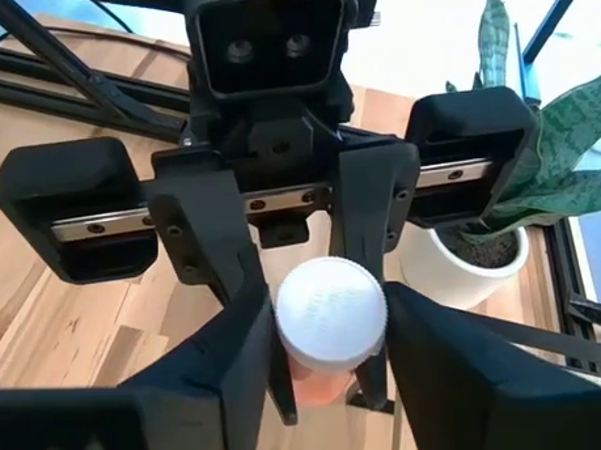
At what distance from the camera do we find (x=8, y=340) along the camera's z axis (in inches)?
13.52

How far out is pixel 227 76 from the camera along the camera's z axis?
14.1 cm

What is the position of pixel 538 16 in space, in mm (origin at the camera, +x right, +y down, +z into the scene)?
(1299, -1140, 2319)

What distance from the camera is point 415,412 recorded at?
0.086 m

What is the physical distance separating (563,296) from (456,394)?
0.436 m

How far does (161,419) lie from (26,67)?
607mm

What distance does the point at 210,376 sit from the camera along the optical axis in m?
0.061

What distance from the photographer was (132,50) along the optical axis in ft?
1.900

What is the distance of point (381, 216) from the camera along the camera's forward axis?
0.142m

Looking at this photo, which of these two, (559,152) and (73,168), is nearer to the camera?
(73,168)

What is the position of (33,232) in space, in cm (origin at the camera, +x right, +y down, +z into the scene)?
(-9.1, 0.2, 14.1)

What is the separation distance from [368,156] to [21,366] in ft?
1.118

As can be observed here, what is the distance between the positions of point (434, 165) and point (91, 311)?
32.6 cm

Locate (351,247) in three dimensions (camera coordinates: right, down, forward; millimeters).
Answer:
(17, 7, 139)

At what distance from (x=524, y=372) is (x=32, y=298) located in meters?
0.409

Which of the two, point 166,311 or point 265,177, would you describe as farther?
point 166,311

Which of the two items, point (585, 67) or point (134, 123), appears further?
point (585, 67)

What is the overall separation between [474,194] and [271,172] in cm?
9.1

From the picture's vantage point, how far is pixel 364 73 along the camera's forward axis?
61.1cm

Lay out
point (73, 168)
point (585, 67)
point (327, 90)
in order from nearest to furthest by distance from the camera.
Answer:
point (73, 168), point (327, 90), point (585, 67)

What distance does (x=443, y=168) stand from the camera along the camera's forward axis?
16.5 cm

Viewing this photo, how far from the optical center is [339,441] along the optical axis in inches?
13.21

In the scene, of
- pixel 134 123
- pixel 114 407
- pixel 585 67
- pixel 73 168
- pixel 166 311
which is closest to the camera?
pixel 114 407
